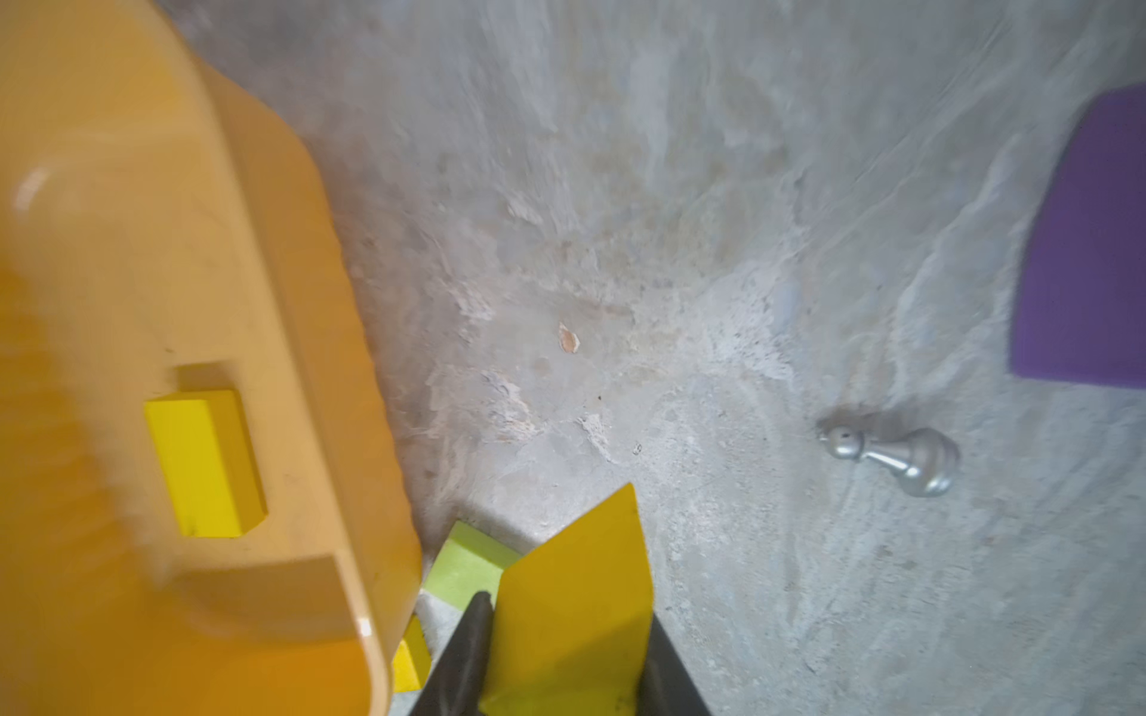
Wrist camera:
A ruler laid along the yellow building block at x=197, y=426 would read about 2.4 in.
